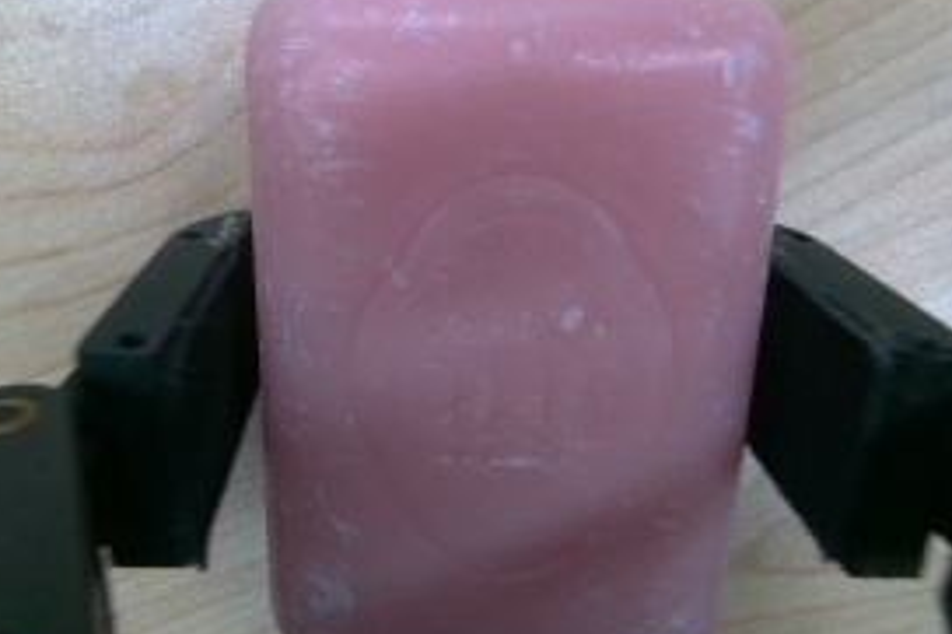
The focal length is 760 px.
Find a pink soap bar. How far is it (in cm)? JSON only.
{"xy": [516, 138], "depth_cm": 6.6}
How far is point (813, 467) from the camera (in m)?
0.08
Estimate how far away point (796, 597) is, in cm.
11.5
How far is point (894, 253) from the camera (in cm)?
10.2
